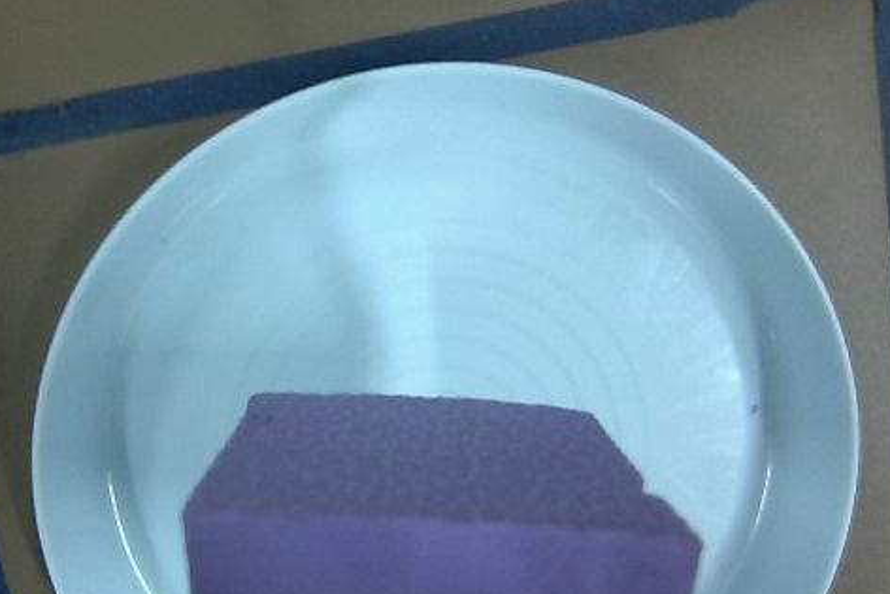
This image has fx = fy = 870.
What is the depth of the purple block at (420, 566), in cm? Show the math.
Physical size ~ 6.0 cm
Edge pixels: (189, 566), (698, 566)
Apparent size = 698 - 189 = 509 px
Depth = focal length * physical size / apparent size = 870 * 6.0 / 509 = 10.3 cm
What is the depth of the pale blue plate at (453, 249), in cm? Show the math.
Physical size ~ 18.8 cm
Edge pixels: (47, 365), (854, 376)
Apparent size = sqrt((854 - 47)**2 + (376 - 365)**2) = 807 px
Depth = focal length * physical size / apparent size = 870 * 18.8 / 807 = 20.3 cm
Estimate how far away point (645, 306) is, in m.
0.210
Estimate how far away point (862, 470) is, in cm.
22.4
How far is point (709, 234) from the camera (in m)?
0.203
